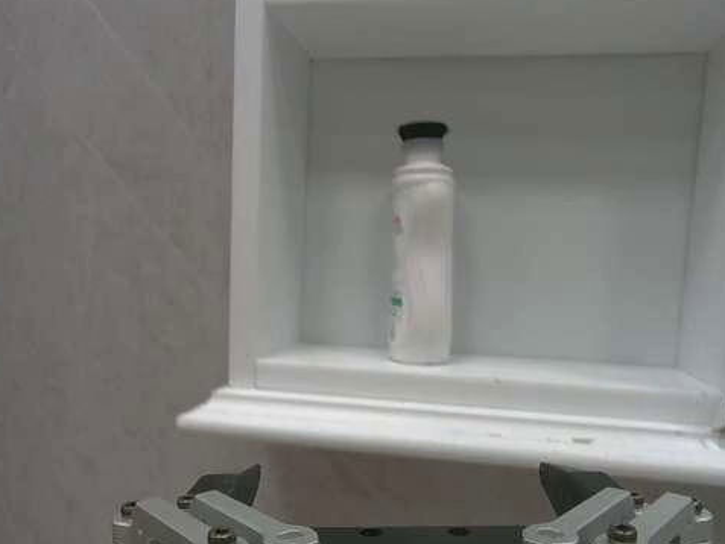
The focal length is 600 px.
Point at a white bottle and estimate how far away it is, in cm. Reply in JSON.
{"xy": [423, 196], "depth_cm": 35.7}
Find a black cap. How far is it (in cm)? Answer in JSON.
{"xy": [409, 131], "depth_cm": 36.0}
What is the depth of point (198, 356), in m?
0.467
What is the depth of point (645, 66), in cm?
38.6
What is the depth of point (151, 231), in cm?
46.3
